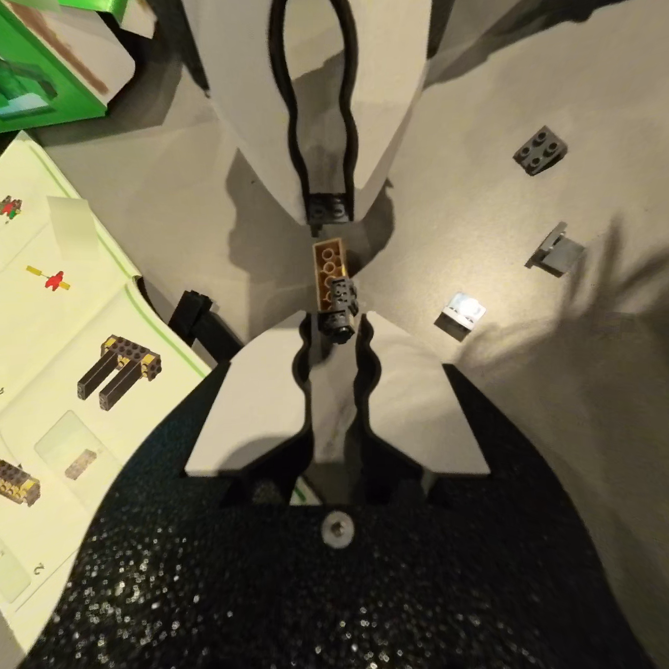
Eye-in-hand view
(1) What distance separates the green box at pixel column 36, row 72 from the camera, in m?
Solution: The green box at pixel column 36, row 72 sits about 0.196 m away.
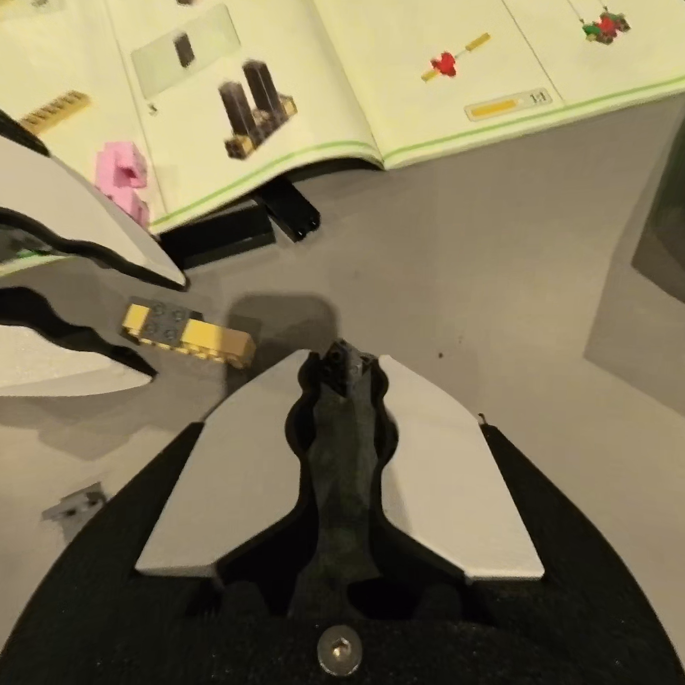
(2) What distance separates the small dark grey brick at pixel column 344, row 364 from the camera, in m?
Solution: The small dark grey brick at pixel column 344, row 364 sits about 0.140 m away.
